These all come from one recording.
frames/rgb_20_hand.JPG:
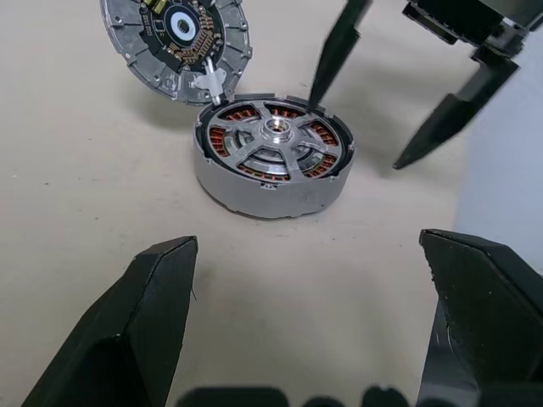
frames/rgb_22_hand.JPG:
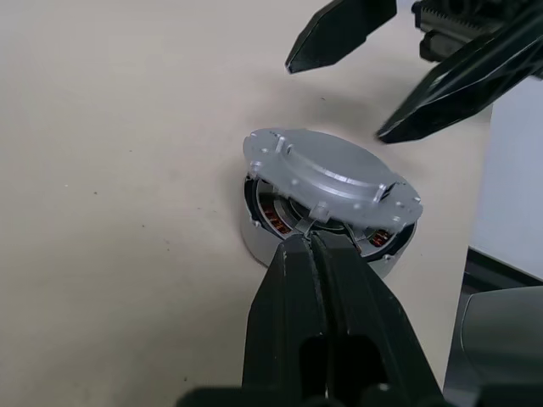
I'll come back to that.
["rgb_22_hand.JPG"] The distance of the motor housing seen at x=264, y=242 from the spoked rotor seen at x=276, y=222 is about 0.9 centimeters.
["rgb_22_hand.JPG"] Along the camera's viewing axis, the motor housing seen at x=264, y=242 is 13.4 centimeters out.
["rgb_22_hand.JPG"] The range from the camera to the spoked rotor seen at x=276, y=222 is 13.2 centimeters.
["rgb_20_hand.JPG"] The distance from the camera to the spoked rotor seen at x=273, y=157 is 17.0 centimeters.
